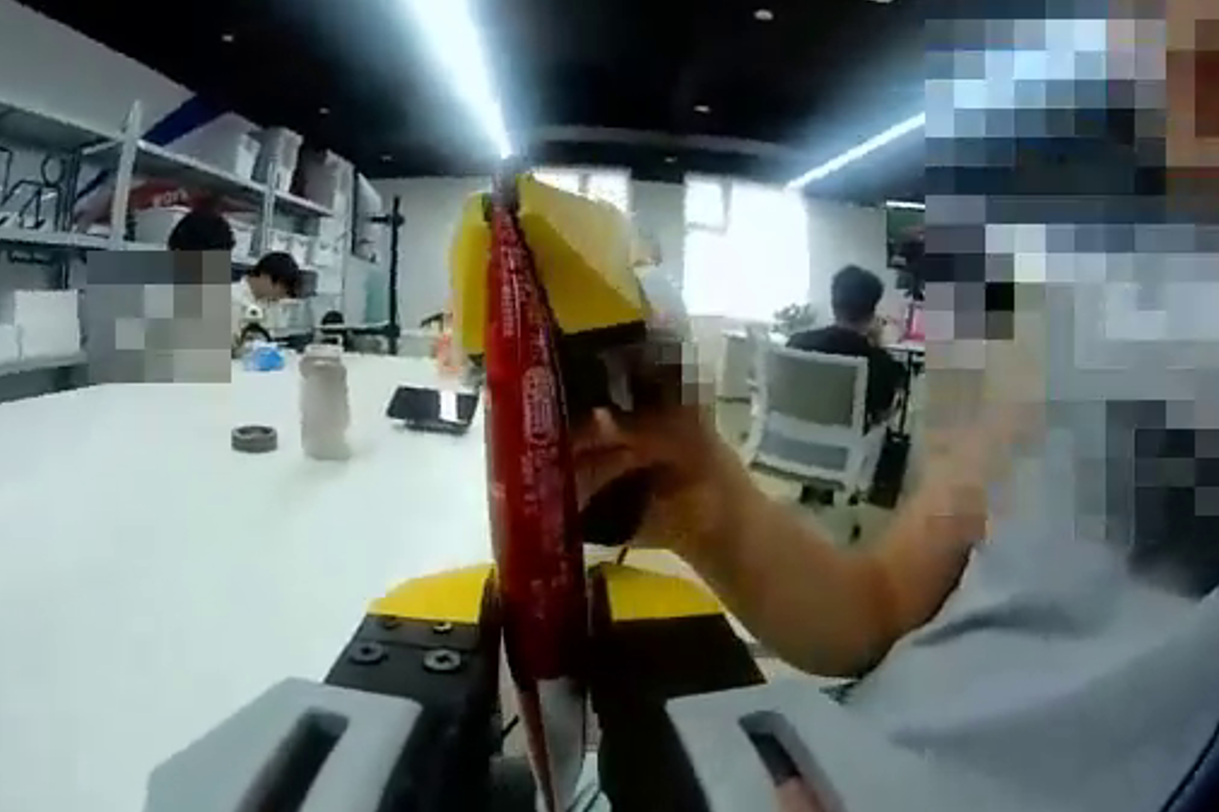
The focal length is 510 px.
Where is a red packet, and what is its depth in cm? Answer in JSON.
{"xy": [538, 545], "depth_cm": 8.8}
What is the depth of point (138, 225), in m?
2.272
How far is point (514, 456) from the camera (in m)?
0.091
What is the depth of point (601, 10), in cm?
251.0
